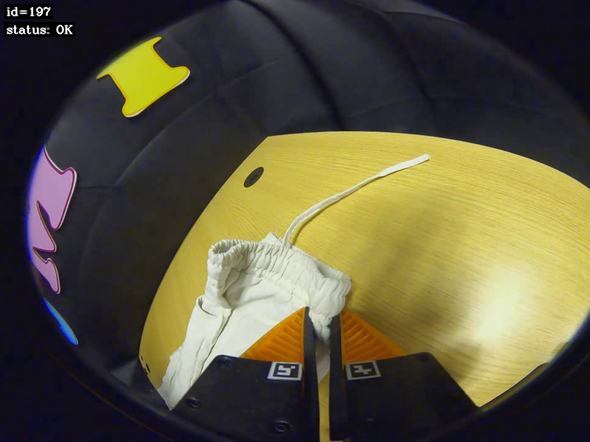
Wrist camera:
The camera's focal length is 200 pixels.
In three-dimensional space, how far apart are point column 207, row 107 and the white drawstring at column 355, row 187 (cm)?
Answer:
Approximately 40.9 centimeters
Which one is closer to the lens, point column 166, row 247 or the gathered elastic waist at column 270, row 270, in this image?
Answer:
The gathered elastic waist at column 270, row 270
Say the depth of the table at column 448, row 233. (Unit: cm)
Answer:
Approximately 11.7 centimeters
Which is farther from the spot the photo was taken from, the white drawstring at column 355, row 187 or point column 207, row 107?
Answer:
Point column 207, row 107
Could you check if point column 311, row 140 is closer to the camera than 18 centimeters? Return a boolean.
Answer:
False
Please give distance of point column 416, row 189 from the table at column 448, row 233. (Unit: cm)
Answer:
Approximately 5.8 centimeters
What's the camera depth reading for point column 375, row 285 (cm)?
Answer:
Approximately 13.3 centimeters
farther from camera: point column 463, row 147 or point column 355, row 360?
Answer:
Point column 463, row 147
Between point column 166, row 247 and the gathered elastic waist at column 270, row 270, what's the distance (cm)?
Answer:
Approximately 40.1 centimeters
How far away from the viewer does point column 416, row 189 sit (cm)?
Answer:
Approximately 15.4 centimeters
